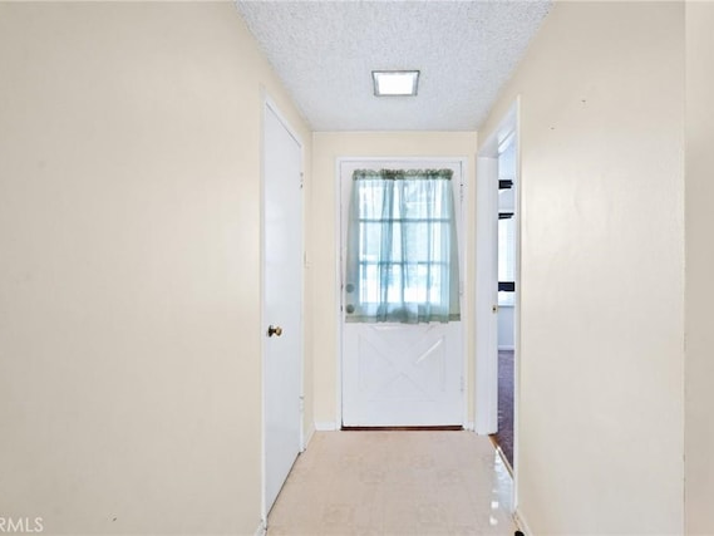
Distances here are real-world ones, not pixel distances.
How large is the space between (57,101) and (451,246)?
2663mm

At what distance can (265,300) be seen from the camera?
6.67 feet

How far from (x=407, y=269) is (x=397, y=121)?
3.55 feet

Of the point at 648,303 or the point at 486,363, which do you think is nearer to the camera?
the point at 648,303

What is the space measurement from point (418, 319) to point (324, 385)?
0.91 metres

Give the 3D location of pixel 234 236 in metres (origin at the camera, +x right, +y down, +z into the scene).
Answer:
(-0.49, -0.12, 1.66)

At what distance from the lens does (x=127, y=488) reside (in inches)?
40.2

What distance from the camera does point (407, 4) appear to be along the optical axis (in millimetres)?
1603

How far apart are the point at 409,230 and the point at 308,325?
3.45ft

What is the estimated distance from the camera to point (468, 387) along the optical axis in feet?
10.5

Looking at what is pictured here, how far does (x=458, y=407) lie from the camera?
3.22m

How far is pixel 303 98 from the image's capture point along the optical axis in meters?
2.54

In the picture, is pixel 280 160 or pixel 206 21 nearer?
pixel 206 21

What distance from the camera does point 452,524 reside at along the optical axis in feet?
6.67

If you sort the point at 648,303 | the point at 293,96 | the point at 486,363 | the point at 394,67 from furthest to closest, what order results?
the point at 486,363 > the point at 293,96 > the point at 394,67 > the point at 648,303

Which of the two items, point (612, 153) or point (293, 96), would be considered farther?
point (293, 96)

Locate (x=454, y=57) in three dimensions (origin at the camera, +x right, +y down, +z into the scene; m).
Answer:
(0.48, -1.03, 2.00)

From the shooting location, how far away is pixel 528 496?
6.27 feet

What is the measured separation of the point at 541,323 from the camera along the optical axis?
176 centimetres

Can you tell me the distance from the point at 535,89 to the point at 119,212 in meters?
1.74

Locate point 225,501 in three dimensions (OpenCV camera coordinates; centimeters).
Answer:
(-50, 88, 157)

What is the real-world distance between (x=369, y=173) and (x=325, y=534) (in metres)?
2.34

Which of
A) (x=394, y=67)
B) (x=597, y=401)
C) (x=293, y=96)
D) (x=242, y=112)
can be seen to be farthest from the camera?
(x=293, y=96)
